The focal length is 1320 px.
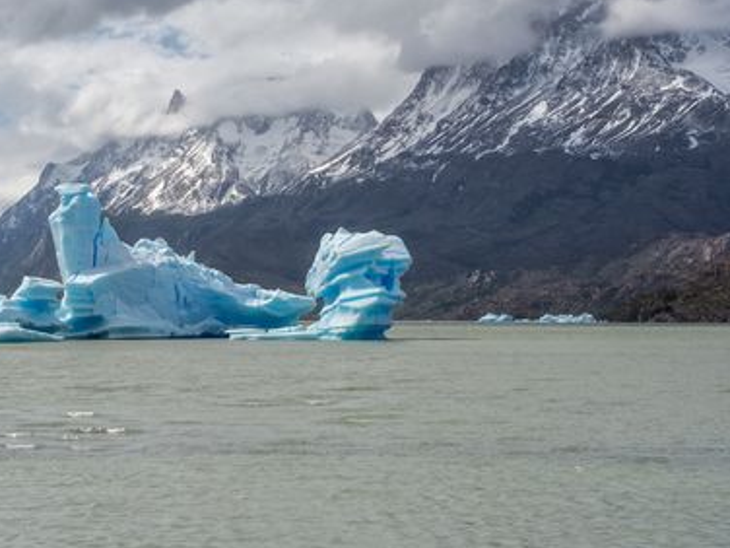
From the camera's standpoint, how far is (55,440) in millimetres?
39240

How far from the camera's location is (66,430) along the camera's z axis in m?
42.5

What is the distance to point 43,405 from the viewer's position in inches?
2164

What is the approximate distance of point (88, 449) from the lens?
36272mm

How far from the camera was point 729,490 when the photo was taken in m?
29.2

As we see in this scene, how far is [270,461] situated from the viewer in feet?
112

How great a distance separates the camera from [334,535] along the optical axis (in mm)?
22929
